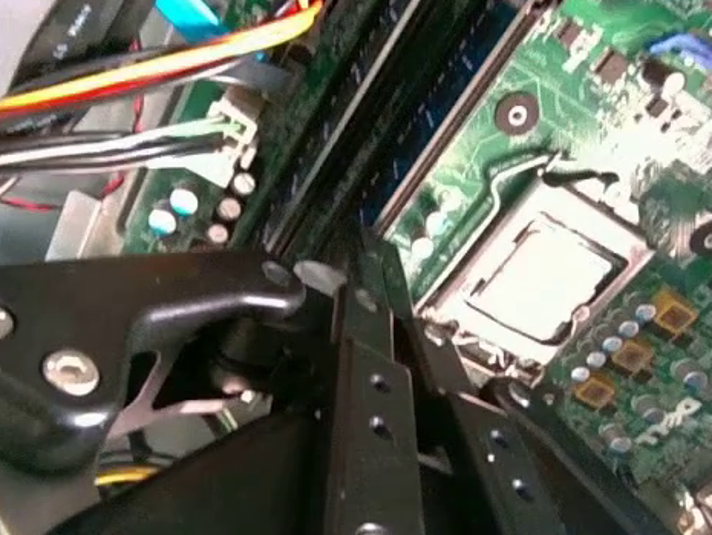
At what distance from the camera does point (x=637, y=339) appear? Round it. Say it as you would aloud.
twenty centimetres
At what distance from the camera does point (x=542, y=28) appear? Round it. Say it as you would aloud.
sixteen centimetres
At what distance from the camera does point (x=449, y=69) appear? Round it. Say it as you would aloud.
fifteen centimetres
